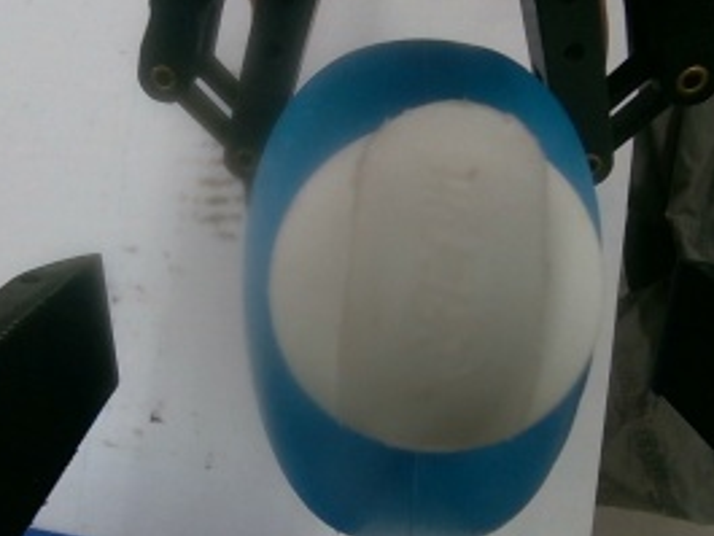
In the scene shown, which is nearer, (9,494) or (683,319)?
(9,494)

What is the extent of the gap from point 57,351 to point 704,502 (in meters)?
0.472

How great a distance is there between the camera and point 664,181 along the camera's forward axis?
19.09 inches

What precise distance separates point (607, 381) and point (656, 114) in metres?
0.271

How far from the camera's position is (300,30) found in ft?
0.305

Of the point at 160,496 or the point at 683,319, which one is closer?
the point at 683,319

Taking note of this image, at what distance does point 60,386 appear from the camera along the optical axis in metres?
0.091

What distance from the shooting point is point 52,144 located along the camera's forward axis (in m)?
0.357

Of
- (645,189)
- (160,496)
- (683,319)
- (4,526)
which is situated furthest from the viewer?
(645,189)

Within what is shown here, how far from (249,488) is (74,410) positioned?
0.269 m

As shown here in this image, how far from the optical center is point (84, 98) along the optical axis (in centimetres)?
35.8

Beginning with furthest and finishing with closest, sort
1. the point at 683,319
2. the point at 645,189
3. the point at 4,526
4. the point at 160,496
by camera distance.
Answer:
1. the point at 645,189
2. the point at 160,496
3. the point at 683,319
4. the point at 4,526

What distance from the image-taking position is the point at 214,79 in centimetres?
10.1

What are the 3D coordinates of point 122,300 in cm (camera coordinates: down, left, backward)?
(2.0, 14.4, -35.0)

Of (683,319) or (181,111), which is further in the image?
(181,111)

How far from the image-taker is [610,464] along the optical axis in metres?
0.438

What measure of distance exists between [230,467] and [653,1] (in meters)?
0.321

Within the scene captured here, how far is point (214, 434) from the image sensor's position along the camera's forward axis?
1.127ft

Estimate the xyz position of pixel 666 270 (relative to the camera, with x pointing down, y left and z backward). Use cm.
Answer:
(0.2, -24.6, -47.9)

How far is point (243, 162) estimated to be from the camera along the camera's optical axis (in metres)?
0.106

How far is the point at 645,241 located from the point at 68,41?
17.84 inches

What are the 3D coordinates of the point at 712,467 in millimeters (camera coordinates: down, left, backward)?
(136, -242, -412)

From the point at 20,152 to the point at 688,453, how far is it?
1.603ft
